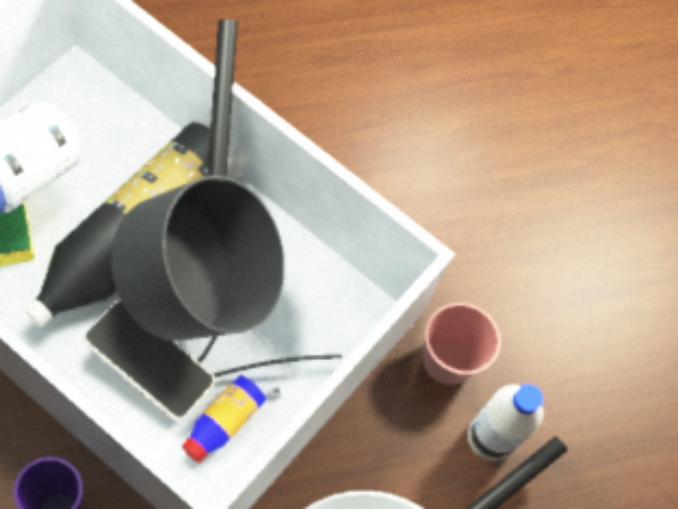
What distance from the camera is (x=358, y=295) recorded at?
1.341 m

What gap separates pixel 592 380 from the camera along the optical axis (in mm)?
1337

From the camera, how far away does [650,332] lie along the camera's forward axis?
137.7 centimetres

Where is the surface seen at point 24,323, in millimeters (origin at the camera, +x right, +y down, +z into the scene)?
(-377, 83, 1265)

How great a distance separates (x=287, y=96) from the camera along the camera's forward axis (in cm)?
146.0

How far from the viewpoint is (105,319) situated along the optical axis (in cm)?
122.7

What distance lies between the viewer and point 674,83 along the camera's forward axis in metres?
1.555

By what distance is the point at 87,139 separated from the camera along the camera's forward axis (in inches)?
54.58

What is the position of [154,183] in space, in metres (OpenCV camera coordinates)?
(-0.220, -0.085, 1.272)

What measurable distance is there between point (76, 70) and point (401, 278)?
524 mm

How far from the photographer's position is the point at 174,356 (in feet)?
4.059

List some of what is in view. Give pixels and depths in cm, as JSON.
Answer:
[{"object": "jar", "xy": [14, 161], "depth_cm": 114.7}, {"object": "bottle", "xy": [505, 421], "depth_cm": 117.3}, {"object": "phone", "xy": [148, 362], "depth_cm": 122.2}]
